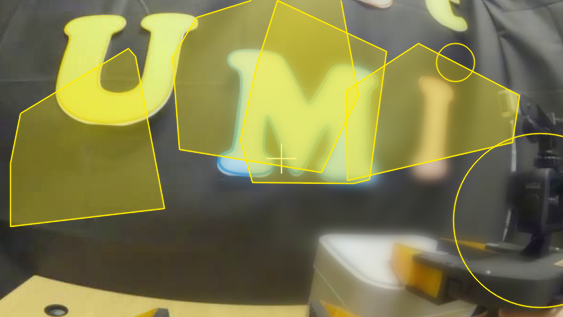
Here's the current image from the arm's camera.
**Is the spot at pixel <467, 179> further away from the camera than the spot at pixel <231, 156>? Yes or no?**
Yes.

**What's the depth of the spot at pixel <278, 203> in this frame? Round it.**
Around 0.71 m.

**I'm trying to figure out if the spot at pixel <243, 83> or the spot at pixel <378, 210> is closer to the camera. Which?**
The spot at pixel <243, 83>.

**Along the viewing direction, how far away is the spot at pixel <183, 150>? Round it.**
Around 0.66 m.

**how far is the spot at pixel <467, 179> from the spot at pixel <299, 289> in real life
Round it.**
Around 0.67 m.

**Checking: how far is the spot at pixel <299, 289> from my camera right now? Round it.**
Around 0.74 m.

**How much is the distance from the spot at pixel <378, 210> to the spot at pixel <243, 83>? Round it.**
Around 0.51 m.

